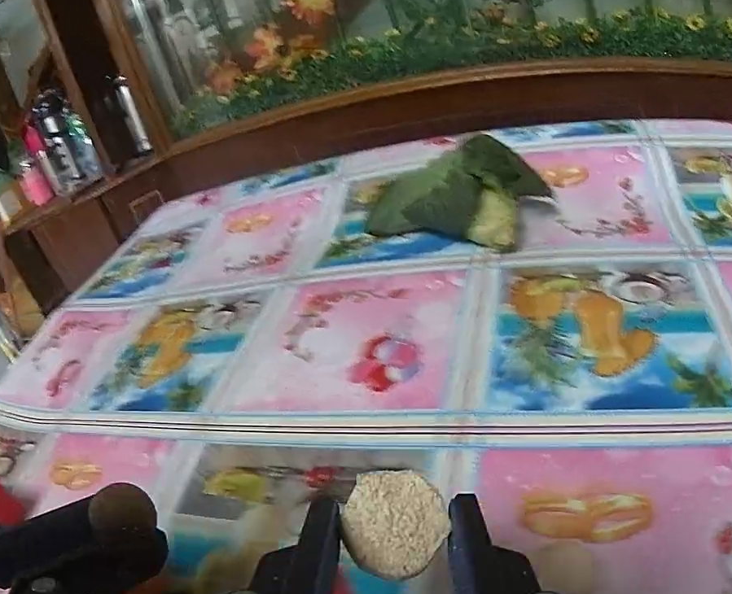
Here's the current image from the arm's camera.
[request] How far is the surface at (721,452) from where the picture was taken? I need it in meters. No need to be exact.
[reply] 0.16 meters
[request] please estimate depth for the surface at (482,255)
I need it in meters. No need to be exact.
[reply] 0.34 meters
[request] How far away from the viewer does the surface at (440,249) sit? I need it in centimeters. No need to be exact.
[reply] 36 centimeters
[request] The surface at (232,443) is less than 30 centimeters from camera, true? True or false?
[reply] true
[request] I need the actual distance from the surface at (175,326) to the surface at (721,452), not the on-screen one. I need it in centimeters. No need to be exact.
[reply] 37 centimeters
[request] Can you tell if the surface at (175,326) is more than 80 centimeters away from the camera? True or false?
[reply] false
